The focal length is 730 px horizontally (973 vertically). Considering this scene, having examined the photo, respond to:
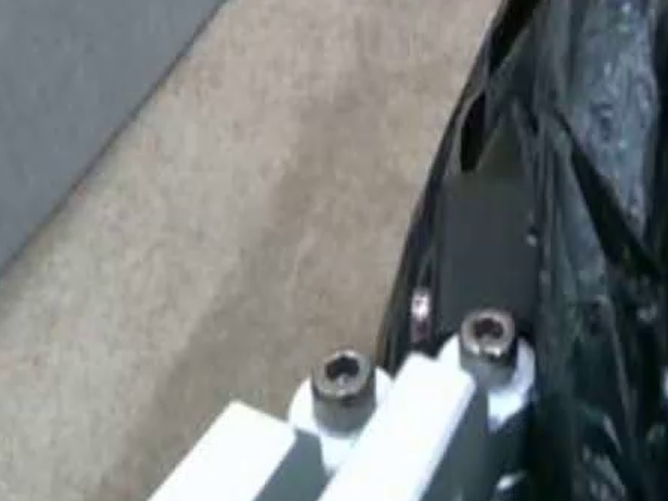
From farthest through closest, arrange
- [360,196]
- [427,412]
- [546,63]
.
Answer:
[360,196] → [546,63] → [427,412]

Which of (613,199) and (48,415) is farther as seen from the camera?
(48,415)

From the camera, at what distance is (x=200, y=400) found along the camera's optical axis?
0.52m

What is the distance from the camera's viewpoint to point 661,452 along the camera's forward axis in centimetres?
9.3

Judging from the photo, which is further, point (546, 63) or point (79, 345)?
point (79, 345)

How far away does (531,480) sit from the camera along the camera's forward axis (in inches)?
3.82

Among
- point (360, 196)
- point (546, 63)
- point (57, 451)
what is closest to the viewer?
point (546, 63)

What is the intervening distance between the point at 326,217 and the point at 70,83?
0.20m

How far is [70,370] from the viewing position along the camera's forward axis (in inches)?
21.43

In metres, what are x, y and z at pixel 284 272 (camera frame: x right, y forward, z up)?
(-0.033, 0.562, -0.012)

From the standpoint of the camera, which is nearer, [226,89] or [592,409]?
[592,409]

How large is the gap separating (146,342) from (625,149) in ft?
1.58

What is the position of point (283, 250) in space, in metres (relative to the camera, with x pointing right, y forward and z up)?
(-0.035, 0.570, 0.001)

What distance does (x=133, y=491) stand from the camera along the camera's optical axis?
50.0 centimetres

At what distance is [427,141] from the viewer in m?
0.60

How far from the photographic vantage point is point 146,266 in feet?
1.89

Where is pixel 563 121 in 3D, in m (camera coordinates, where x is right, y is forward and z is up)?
(0.034, 0.103, 0.014)

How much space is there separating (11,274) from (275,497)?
547 mm

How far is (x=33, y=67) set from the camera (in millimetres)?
538

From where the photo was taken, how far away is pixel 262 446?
8.6 centimetres

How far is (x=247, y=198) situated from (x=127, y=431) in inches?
6.14

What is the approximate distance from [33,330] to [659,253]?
530 millimetres

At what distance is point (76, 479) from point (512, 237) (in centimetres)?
45.3
